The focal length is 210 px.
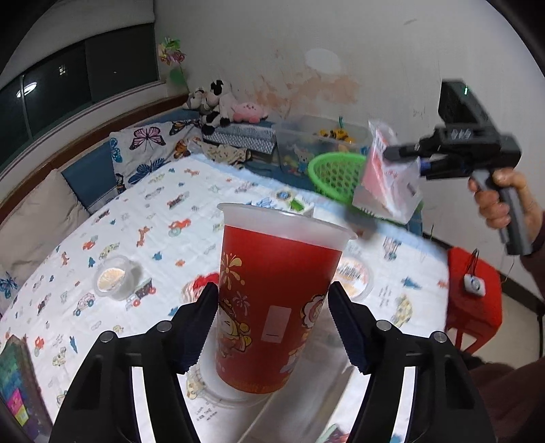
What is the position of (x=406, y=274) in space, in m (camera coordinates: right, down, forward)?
(0.187, 0.060, 0.244)

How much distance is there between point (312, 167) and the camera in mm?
433

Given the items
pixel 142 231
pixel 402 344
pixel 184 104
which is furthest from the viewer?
pixel 184 104

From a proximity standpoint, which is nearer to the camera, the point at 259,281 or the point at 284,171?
the point at 259,281

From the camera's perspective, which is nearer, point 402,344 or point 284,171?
point 402,344

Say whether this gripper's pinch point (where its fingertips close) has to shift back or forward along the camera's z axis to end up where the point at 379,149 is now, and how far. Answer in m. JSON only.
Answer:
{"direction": "forward", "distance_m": 0.065}

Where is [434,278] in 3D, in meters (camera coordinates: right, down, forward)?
(0.238, 0.068, 0.233)

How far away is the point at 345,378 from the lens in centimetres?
16.1

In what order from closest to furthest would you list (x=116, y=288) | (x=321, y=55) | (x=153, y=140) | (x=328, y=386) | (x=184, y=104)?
1. (x=328, y=386)
2. (x=116, y=288)
3. (x=321, y=55)
4. (x=153, y=140)
5. (x=184, y=104)

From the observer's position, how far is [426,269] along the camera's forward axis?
246 millimetres

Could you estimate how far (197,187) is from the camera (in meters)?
0.42

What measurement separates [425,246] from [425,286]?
80 mm

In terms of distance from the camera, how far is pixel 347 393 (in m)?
0.15

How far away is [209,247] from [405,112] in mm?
1026

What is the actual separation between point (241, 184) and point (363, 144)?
611 millimetres

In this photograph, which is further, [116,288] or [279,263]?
[116,288]

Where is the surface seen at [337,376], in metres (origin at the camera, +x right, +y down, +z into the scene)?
(0.064, 0.143, 0.163)

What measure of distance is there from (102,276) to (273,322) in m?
0.27

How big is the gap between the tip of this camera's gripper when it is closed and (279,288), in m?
0.04

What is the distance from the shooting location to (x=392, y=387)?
4.2 cm

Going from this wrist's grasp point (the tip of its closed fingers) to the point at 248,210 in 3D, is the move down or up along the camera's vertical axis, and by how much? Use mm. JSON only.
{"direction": "up", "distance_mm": 44}

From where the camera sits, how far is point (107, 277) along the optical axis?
217 mm

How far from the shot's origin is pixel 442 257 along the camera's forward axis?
0.845 ft

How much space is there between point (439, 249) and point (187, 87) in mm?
1943

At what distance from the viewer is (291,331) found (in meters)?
0.10

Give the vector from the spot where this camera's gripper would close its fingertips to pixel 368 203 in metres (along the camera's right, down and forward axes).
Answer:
(0.109, -0.066, 0.086)

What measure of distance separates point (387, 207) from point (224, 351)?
0.648 ft
